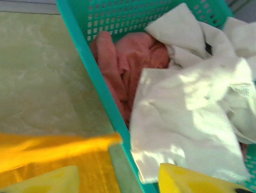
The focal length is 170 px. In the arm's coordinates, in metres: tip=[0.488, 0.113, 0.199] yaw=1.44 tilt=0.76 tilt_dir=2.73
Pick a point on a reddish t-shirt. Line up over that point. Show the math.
Reddish t-shirt: at (127, 64)
Where the gripper would land: (88, 163)
Error right in the image ≈ 0.044 m
Error up in the image ≈ 0.129 m
Image right, in the arm's axes = (cos(yaw), sin(yaw)) = (cos(1.44), sin(1.44)) = (0.130, 0.991)
Image up, in the arm's axes = (-sin(yaw), cos(yaw)) = (-0.991, 0.130)
Move = error right × image right + error up × image up = 0.044 × (0.130, 0.991) + 0.129 × (-0.991, 0.130) = (-0.122, 0.060) m
Target = tip + move = (0.488, 0.113) + (-0.122, 0.060) = (0.366, 0.173) m
Distance to move = √((-0.122)² + 0.060²) = 0.136 m
Already lined up (within 0.02 m)? 0.136 ≥ 0.02, so no
